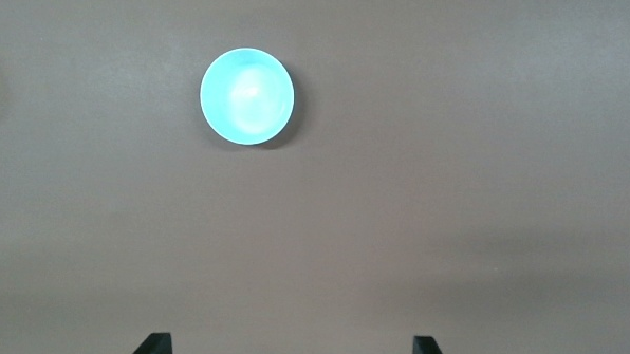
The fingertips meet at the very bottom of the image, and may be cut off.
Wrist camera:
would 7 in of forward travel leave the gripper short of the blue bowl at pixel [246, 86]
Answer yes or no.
yes
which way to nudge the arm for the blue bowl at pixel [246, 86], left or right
left
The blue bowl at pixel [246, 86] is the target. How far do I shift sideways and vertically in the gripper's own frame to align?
3.4 in to the left and 6.4 in up
